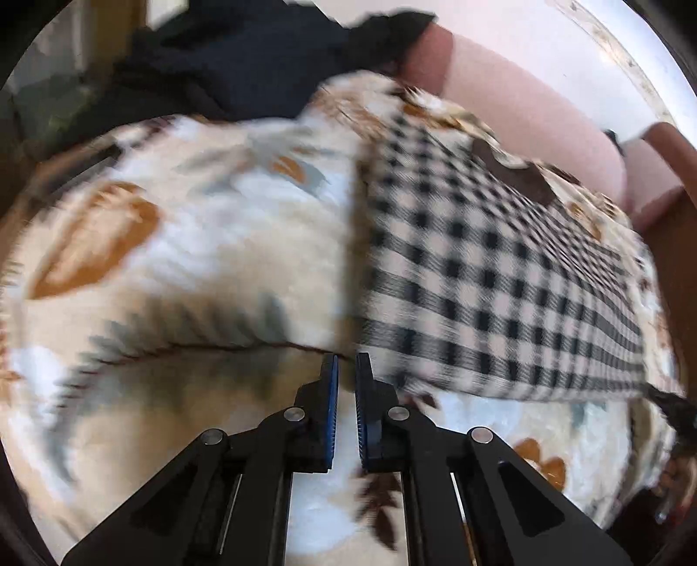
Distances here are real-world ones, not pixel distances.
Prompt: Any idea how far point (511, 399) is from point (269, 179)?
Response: 25.1 cm

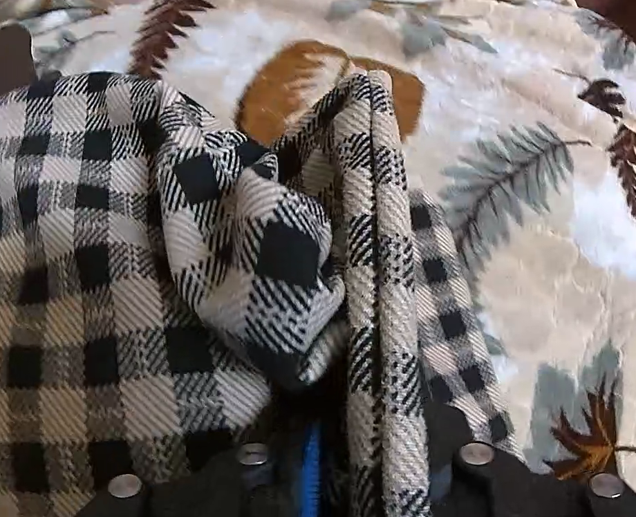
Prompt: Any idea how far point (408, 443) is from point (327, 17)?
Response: 33.1 cm

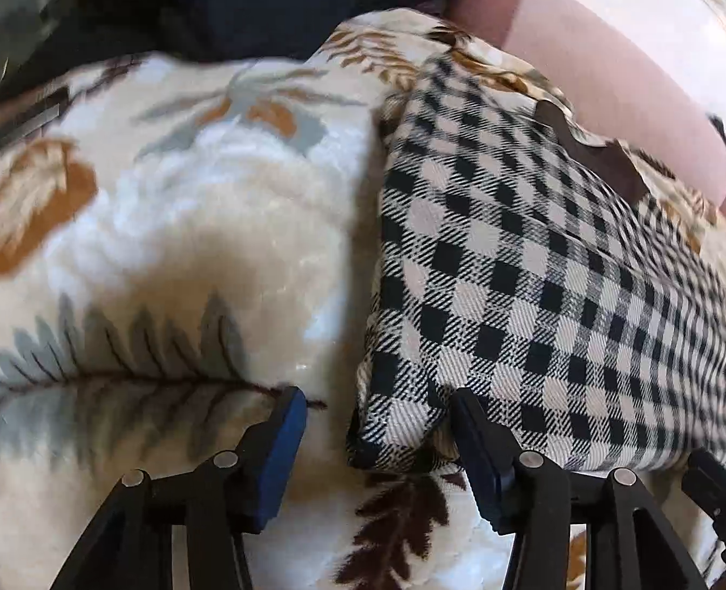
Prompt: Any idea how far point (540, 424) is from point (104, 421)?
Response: 17.1 cm

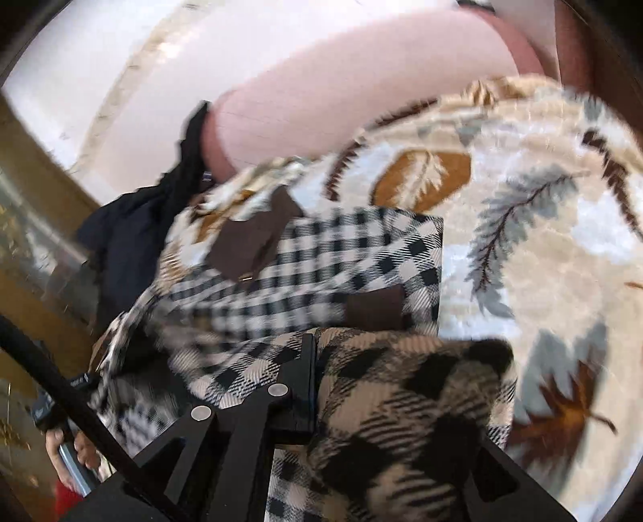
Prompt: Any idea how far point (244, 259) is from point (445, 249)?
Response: 24.3 cm

